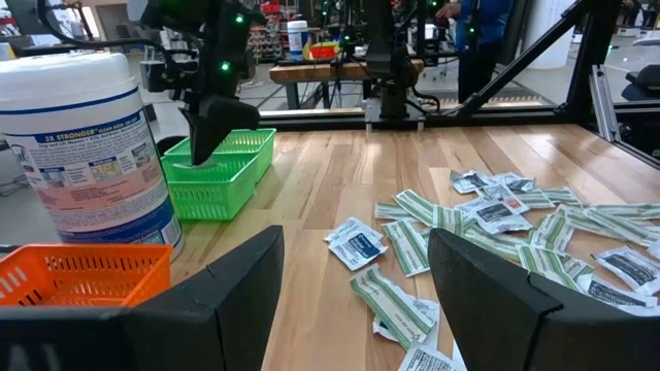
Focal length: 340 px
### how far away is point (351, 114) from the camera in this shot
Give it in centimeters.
81.4 centimeters

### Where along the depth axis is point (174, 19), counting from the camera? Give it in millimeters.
356 millimeters

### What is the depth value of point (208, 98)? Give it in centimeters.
37.6 centimeters

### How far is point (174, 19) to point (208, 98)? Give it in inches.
3.5 inches

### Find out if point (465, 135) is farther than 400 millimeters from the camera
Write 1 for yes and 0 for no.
1

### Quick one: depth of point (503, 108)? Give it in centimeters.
76.4 centimeters

